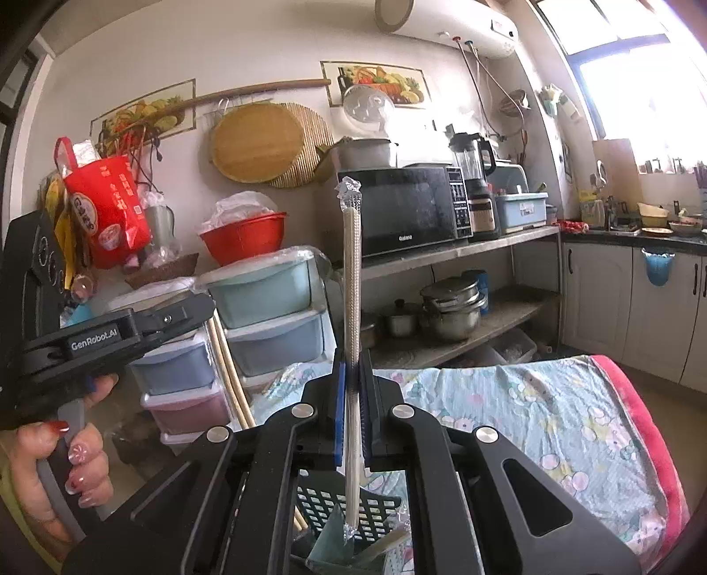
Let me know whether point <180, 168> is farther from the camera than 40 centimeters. Yes
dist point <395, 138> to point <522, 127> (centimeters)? 87.9 centimeters
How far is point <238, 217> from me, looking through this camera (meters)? 0.733 meters
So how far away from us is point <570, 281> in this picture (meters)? 1.051 meters
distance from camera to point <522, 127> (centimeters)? 117.4 centimeters
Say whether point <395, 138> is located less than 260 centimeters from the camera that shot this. Yes
